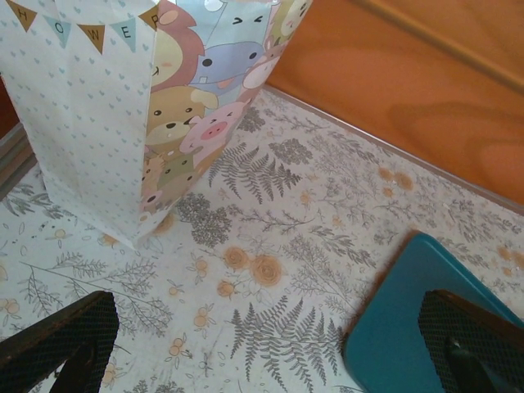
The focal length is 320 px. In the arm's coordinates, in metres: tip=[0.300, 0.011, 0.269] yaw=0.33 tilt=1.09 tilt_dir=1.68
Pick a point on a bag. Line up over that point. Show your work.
Bag: at (91, 123)
Spot straight below the gripper: (165, 373)
Offset right in the picture ≈ -0.091 m
Offset up in the picture ≈ 0.136 m
Picture right, in the arm's axes = (cos(yaw), sin(yaw)) = (cos(0.33), sin(0.33)) = (0.946, 0.324)
Picture up, in the arm's axes = (-sin(yaw), cos(yaw)) = (-0.324, 0.946)
Move = offset right * picture right + offset up * picture up = -0.091 * (0.946, 0.324) + 0.136 * (-0.324, 0.946) = (-0.130, 0.099) m
New position = tip + move = (0.300, 0.011) + (-0.130, 0.099) = (0.170, 0.110) m
Length of the move = sqrt((-0.130)^2 + 0.099^2) = 0.163 m
Lined up to begin with (within 0.02 m)? 0.163 >= 0.02, so no
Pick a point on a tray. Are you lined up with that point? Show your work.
Tray: at (392, 328)
Spot straight below the gripper: (165, 373)
Offset right in the picture ≈ 0.273 m
Offset up in the picture ≈ 0.057 m
Picture right, in the arm's axes = (cos(yaw), sin(yaw)) = (cos(0.33), sin(0.33)) = (0.946, 0.324)
Picture up, in the arm's axes = (-sin(yaw), cos(yaw)) = (-0.324, 0.946)
Move = offset right * picture right + offset up * picture up = 0.273 * (0.946, 0.324) + 0.057 * (-0.324, 0.946) = (0.240, 0.142) m
New position = tip + move = (0.300, 0.011) + (0.240, 0.142) = (0.540, 0.153) m
Length of the move = sqrt(0.240^2 + 0.142^2) = 0.279 m
Lined up (within 0.02 m)? 0.279 >= 0.02, so no
